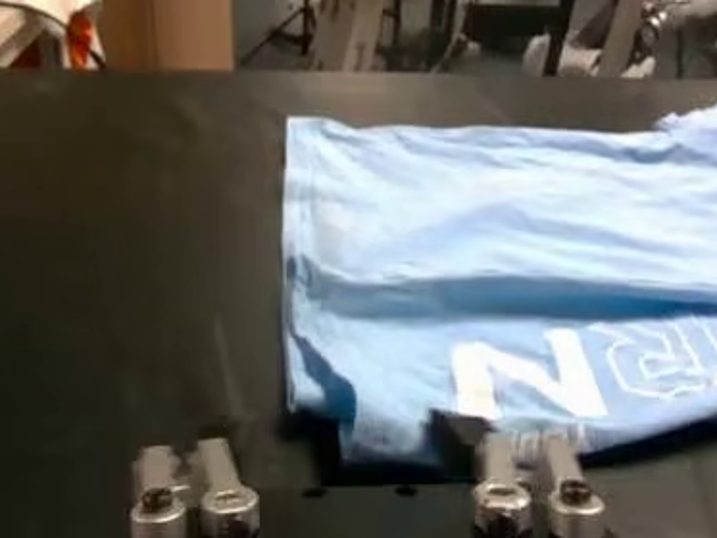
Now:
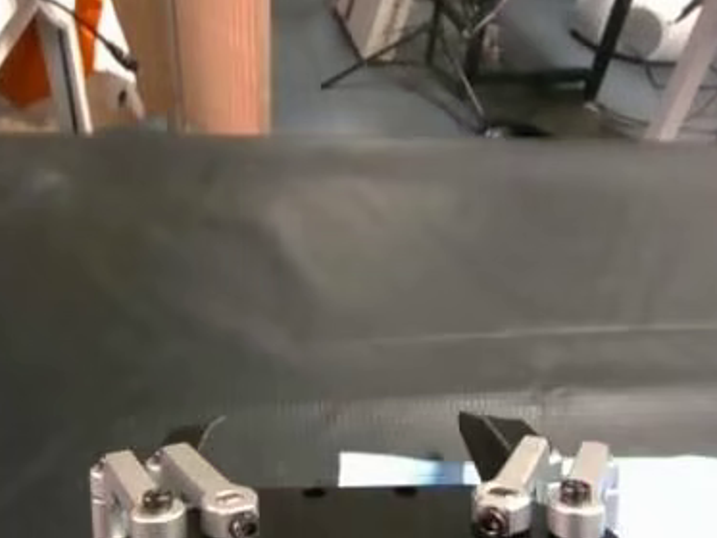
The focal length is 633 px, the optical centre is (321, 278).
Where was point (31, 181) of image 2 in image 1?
[33, 85]
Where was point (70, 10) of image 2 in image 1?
[64, 26]
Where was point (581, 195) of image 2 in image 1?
[384, 92]
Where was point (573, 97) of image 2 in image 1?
hidden
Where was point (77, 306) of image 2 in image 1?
[58, 129]
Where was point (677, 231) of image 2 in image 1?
[439, 107]
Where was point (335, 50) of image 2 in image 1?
hidden
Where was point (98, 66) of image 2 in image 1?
hidden
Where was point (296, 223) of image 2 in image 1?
[196, 101]
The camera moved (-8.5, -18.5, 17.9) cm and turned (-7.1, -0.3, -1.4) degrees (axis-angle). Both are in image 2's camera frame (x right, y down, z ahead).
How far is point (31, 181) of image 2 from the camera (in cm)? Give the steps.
Same point in image 1: (33, 85)
Lens distortion: small
Corrected for the turn = (33, 85) rotated by (7.1, 0.3, 1.4) degrees = (29, -11)
Parallax in y = -11 − 181 = -192 px
Pixels from centre = -11 − 278 = -289 px
Depth = (focal length × move down − pixels from centre × move ahead) / parallax = (633 × (-18.5) − (-289) × 17.9) / (-192) = (-11710.5 − (-5173.1)) / (-192) = -6537.4 / (-192) = 34.0 cm
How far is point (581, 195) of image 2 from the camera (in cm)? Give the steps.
Same point in image 1: (384, 92)
Lens distortion: small
Corrected for the turn = (384, 92) rotated by (7.1, 0.3, 1.4) degrees = (396, 5)
Parallax in y = 5 − 195 = -190 px
Pixels from centre = 5 − 278 = -273 px
Depth = (focal length × move down − pixels from centre × move ahead) / parallax = (633 × (-18.5) − (-273) × 17.9) / (-190) = (-11710.5 − (-4886.7)) / (-190) = -6823.8 / (-190) = 35.9 cm
